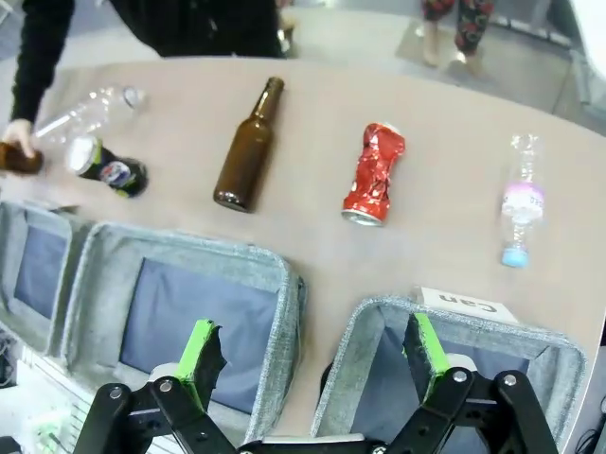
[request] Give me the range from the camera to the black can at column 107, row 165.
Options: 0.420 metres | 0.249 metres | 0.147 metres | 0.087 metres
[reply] 0.420 metres
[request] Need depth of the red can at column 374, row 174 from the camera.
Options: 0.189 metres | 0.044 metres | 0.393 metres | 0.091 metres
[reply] 0.393 metres
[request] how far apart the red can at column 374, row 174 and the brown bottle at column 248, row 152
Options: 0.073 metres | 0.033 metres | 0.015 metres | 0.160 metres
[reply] 0.160 metres
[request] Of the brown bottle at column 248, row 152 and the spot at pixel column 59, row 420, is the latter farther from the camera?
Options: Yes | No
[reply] Yes
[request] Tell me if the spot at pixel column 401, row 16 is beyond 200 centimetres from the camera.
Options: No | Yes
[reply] No
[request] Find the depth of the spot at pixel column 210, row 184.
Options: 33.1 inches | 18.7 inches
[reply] 18.7 inches
